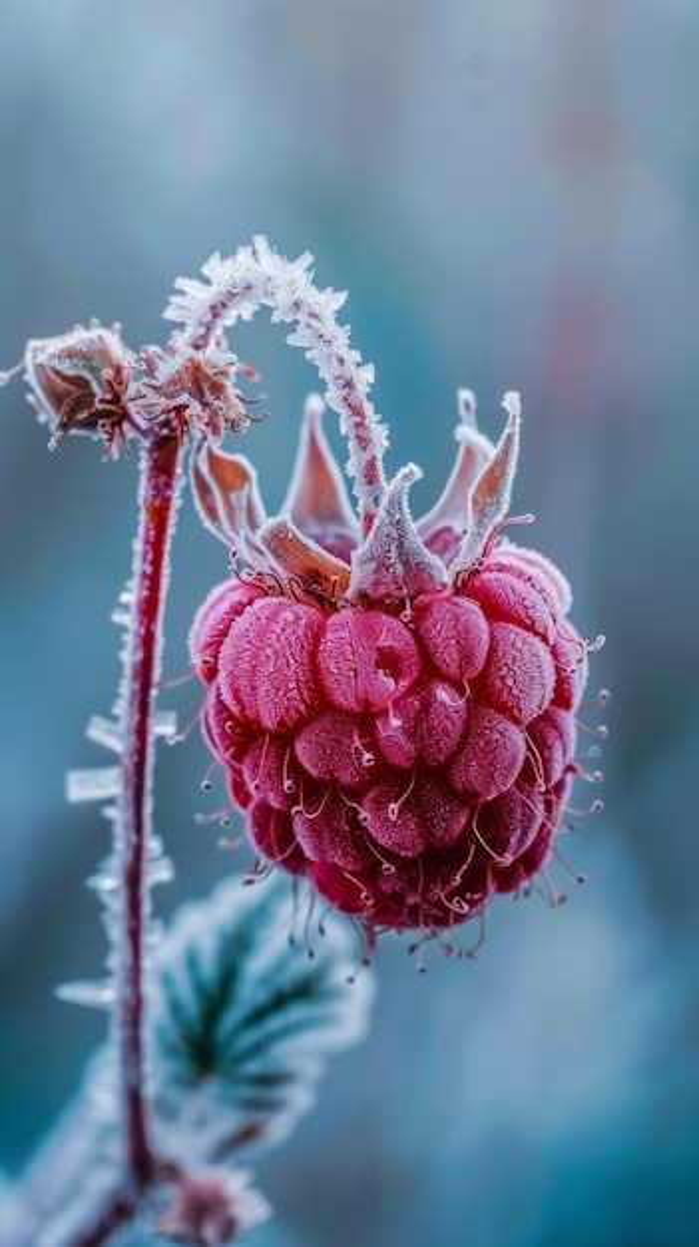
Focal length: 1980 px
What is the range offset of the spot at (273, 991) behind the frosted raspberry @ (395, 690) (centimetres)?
4.0
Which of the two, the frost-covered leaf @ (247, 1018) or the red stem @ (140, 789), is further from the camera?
frost-covered leaf
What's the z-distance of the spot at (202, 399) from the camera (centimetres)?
9.1
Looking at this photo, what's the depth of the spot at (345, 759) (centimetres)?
9.2
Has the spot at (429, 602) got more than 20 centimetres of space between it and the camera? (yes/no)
no
